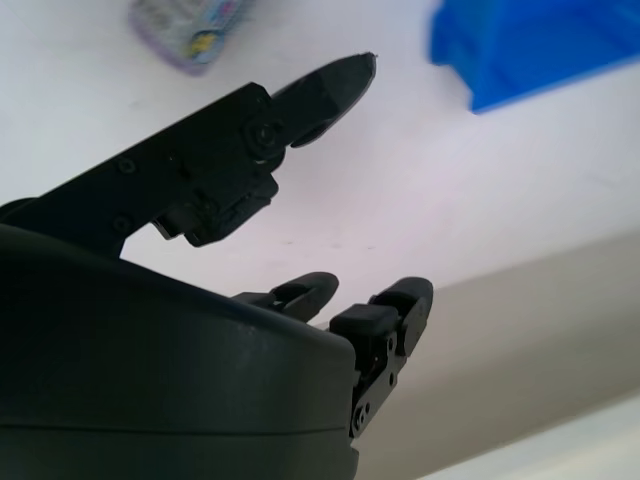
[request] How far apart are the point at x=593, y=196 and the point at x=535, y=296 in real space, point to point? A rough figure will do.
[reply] 0.17 m.
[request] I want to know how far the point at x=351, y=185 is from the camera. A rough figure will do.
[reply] 0.40 m.
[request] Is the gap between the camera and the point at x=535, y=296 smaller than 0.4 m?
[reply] No.
